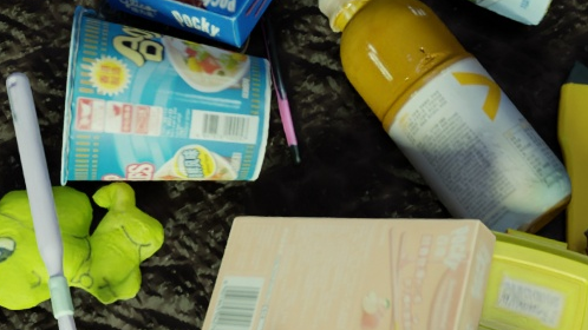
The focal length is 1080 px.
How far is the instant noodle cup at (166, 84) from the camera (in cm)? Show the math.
Endpoints: (65, 94), (271, 94)
Physical size ≈ 11.6 cm
Apparent size = 271 − 65 = 206 px
Distance from the camera = focal length × physical size / apparent size = 1080 × 11.6 / 206 = 60.8 cm
